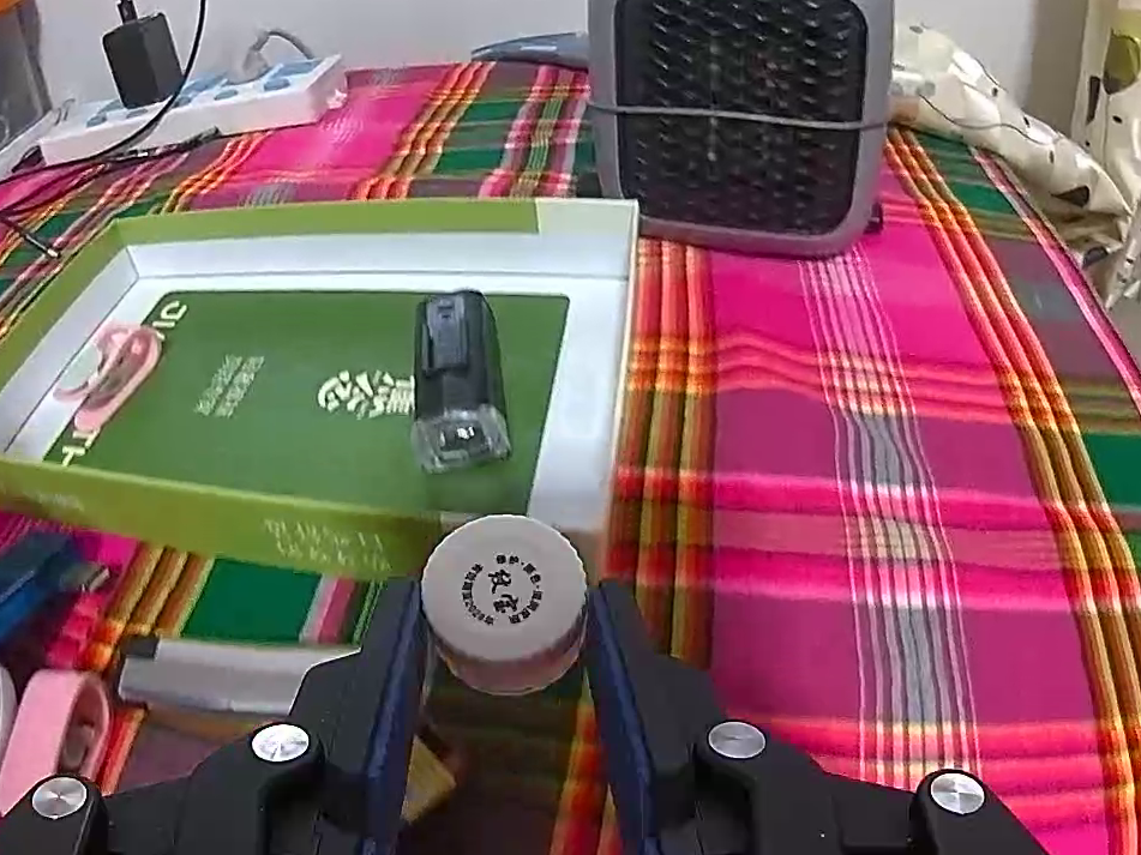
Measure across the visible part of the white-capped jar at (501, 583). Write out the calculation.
True size ~ 3.0 cm
Edge pixels: (480, 518), (537, 689)
Apparent size = sqrt((537 - 480)**2 + (689 - 518)**2) = 180 px
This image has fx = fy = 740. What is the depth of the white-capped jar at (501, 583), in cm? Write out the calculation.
Distance = focal length * true size / apparent size = 740 * 3.0 / 180 = 12.3 cm
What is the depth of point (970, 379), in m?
0.226
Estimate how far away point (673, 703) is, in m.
0.086
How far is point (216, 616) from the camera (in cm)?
19.3
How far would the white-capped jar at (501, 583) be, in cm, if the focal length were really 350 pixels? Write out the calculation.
Distance = focal length * true size / apparent size = 350 * 3.0 / 180 = 5.8 cm
